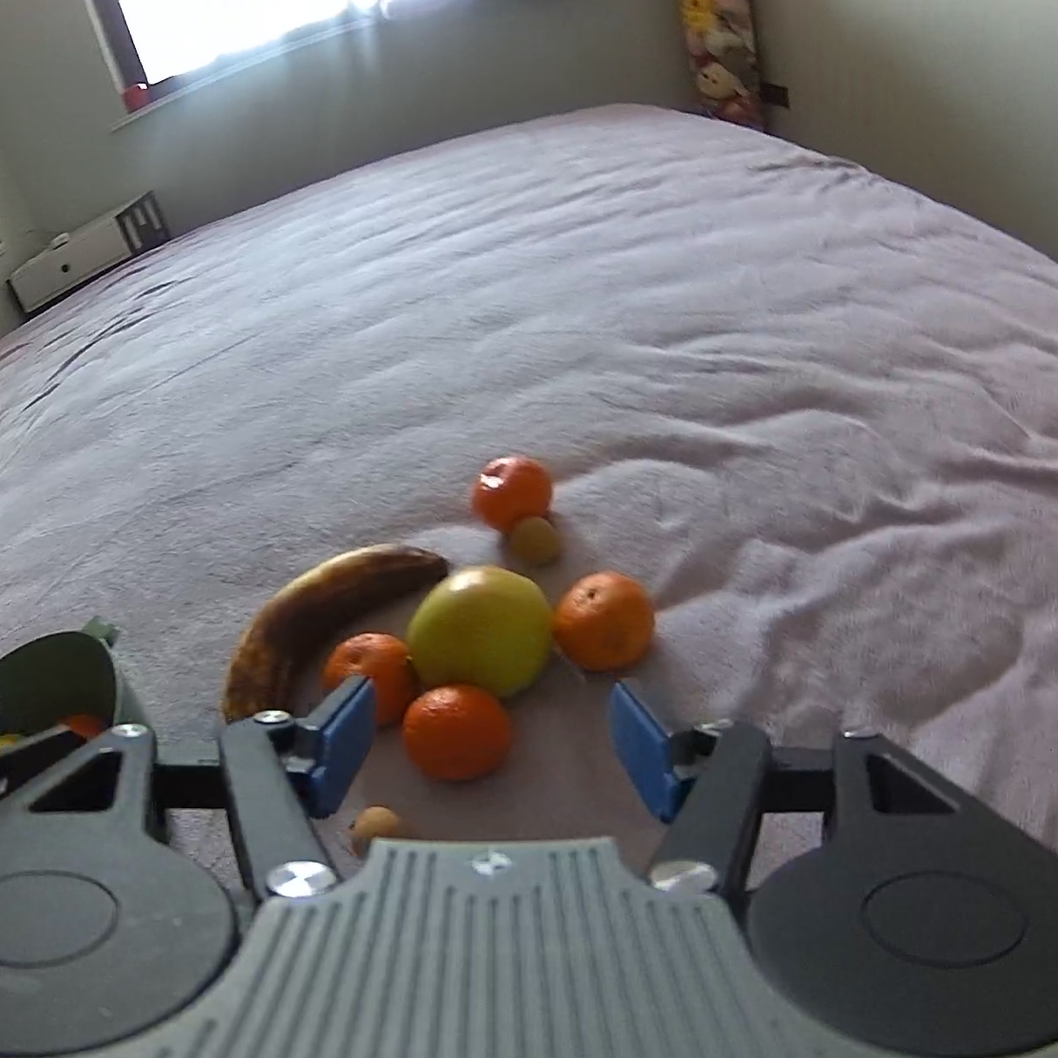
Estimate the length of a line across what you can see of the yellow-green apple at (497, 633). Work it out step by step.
Physical size ≈ 6.7 cm
Opposite edges: (410, 619), (553, 643)
Apparent size = √((553 - 410)² + (643 - 619)²) = 145 px
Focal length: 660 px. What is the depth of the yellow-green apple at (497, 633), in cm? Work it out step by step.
Depth = focal length × physical size / apparent size = 660 × 6.7 / 145 = 30.5 cm
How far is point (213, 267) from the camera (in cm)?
106.8
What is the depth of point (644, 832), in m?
0.245
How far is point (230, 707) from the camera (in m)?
0.314
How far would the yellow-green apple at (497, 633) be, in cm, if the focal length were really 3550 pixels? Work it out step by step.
Depth = focal length × physical size / apparent size = 3550 × 6.7 / 145 = 164.0 cm
